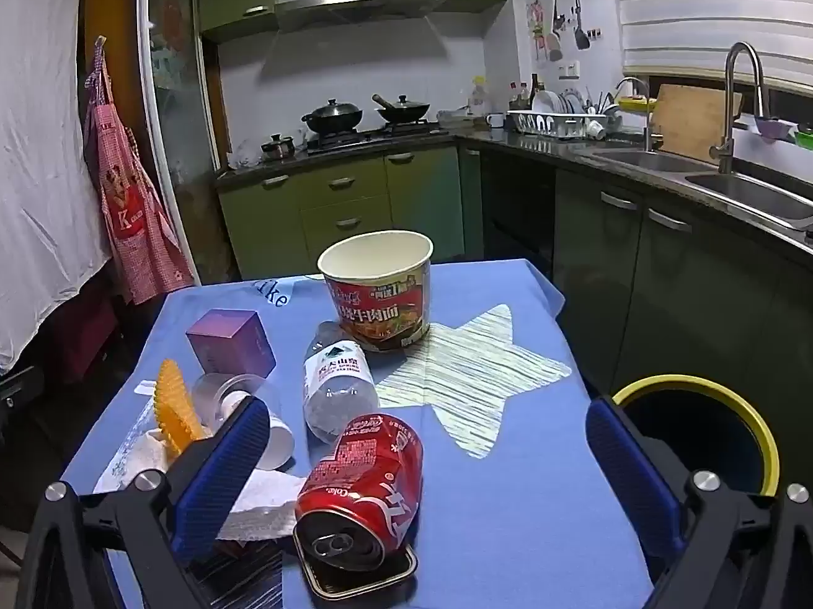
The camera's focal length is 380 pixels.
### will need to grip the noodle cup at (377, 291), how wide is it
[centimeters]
11.1 cm

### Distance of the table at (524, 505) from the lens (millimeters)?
254 mm

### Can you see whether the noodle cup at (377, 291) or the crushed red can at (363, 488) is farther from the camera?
the noodle cup

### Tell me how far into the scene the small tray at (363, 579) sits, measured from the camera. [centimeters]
18.7 cm

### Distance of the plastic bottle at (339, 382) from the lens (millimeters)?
309 mm

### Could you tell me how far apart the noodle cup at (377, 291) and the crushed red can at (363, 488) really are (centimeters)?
22.9 cm

